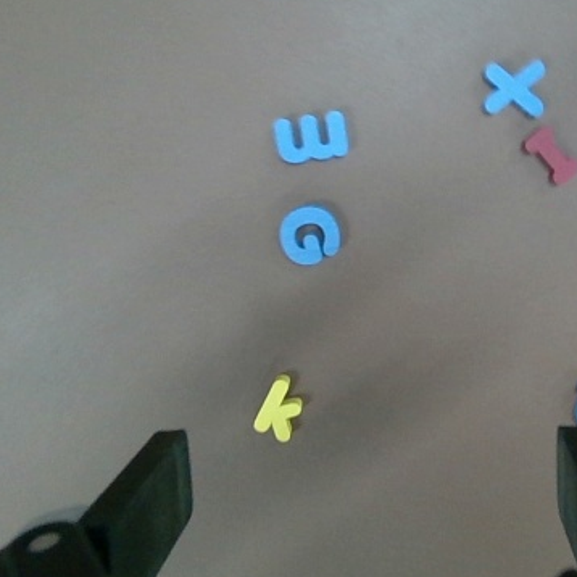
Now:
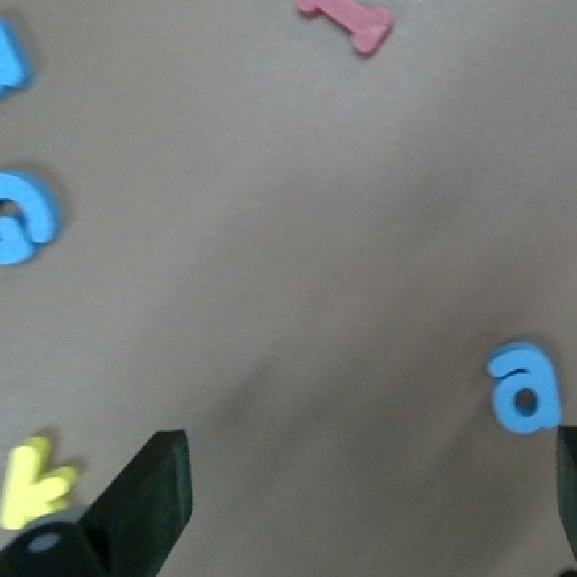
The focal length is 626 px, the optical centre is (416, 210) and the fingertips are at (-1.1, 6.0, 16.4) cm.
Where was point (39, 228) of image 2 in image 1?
[331, 246]
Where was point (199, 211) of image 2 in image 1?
[425, 256]
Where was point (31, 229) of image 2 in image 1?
[325, 246]
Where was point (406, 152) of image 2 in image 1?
[563, 246]
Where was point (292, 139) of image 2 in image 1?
[496, 224]
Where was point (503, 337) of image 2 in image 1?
out of view
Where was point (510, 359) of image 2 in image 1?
out of view
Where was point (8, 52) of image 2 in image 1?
[343, 135]
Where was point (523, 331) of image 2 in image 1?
out of view
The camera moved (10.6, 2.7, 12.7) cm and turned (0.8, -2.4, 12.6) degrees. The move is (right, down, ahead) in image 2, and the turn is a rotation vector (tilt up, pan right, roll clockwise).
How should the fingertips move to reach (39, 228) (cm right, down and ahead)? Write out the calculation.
Same point in image 1: (331, 246)
Lens distortion: small
Without the rotation = (331, 246) rotated by (-0.8, 2.4, -12.6) degrees = (368, 269)
Parallax in x = 368 - 39 = 329 px
Pixels from centre = 368 - 416 = -48 px
Depth = (focal length × move right - pixels from centre × move ahead) / parallax = (626 × 10.6 - (-48) × 12.7) / 329 = (6635.6 - (-609.6)) / 329 = 7245.2 / 329 = 22.0 cm
Right of the camera ≈ -13.4 cm
Down from the camera ≈ 0.6 cm
Offset = (right, down, depth) - fingertips = (-13.4, 0.6, 22.0) - (-1.1, 6.0, 16.4) = (-12.3, -5.4, 5.6) cm
Between the fingers? no
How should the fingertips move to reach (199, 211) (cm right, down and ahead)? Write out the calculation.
Same point in image 1: (425, 256)
Lens distortion: small
Without the rotation = (425, 256) rotated by (-0.8, 2.4, -12.6) degrees = (462, 259)
Parallax in x = 462 - 199 = 263 px
Pixels from centre = 462 - 416 = 46 px
Depth = (focal length × move right - pixels from centre × move ahead) / parallax = (626 × 10.6 - 46 × 12.7) / 263 = (6635.6 - 584.2) / 263 = 6051.4 / 263 = 23.0 cm
Right of the camera = (x - centre x) × depth / focal length = (199 - 416) × 23.0 / 626 = -8.0 cm
Down from the camera = (y - centre y) × depth / focal length = (211 - 210) × 23.0 / 626 = 0.0 cm
Offset = (right, down, depth) - fingertips = (-8.0, 0.0, 23.0) - (-1.1, 6.0, 16.4) = (-6.9, -6.0, 6.6) cm
Between the fingers? no
